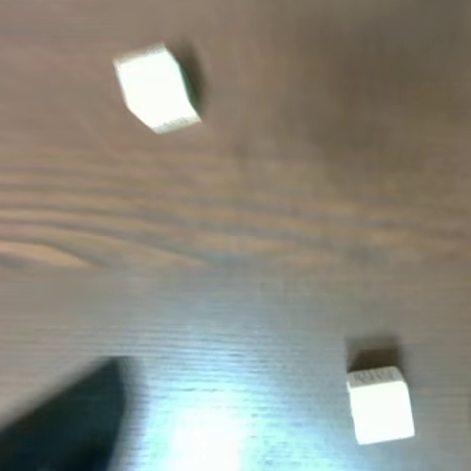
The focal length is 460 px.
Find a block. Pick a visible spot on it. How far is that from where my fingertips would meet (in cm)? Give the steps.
Where the fingertips would meet: pixel (300, 381), depth: about 9.5 cm
Block: pixel (378, 386), depth: about 24.6 cm
Ahead = object depth - fingertip depth = 24.6 - 9.5 = 15.1 cm
Right of the fingertips: about 4.0 cm
Down from the fingertips: about 5.6 cm
Distance = sqrt(ahead^2 + right^2 + down^2) = sqrt(15.1^2 + 4.0^2 + 5.6^2) = 16.6 cm
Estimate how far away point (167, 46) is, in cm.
28.8
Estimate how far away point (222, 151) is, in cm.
28.4
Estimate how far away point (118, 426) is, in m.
0.09
